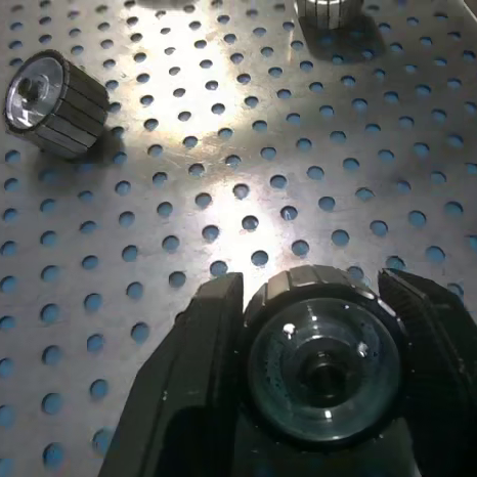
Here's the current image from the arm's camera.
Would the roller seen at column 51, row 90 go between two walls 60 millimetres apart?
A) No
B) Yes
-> B)
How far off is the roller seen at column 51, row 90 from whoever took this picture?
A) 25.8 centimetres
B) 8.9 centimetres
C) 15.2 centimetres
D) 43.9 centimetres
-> C)
